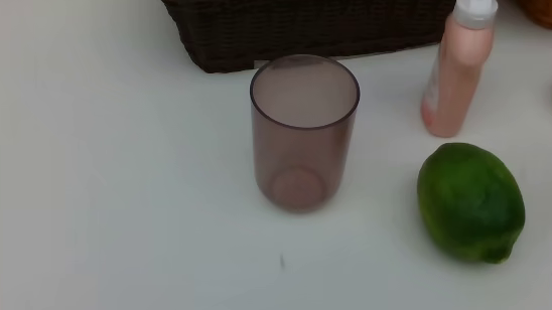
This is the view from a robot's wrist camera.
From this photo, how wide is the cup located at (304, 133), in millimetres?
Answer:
67 millimetres
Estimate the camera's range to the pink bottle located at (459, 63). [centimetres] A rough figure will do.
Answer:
45 centimetres
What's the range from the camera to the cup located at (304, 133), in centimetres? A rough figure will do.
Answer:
39 centimetres
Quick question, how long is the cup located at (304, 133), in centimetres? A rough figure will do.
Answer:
12 centimetres
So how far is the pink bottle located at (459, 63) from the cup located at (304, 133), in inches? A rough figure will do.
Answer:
6 inches
